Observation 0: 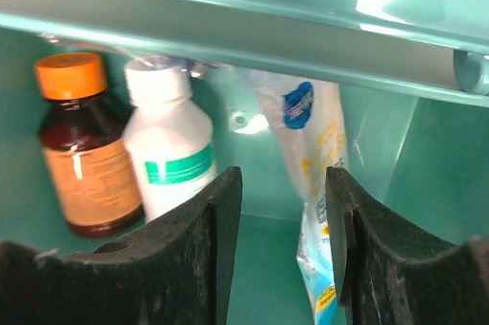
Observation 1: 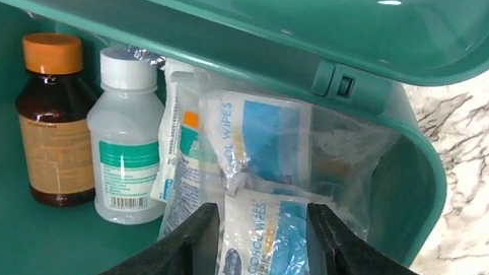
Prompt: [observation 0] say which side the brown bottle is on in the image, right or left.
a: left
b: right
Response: a

